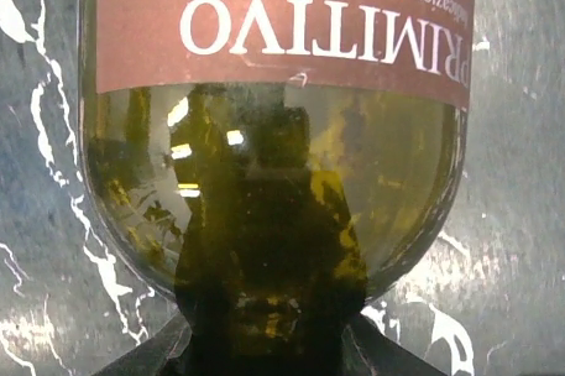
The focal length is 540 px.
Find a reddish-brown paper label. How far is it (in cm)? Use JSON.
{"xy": [294, 8], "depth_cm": 7.1}
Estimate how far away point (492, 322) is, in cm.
18.8
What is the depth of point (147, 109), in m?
0.08
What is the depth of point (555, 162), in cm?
17.5
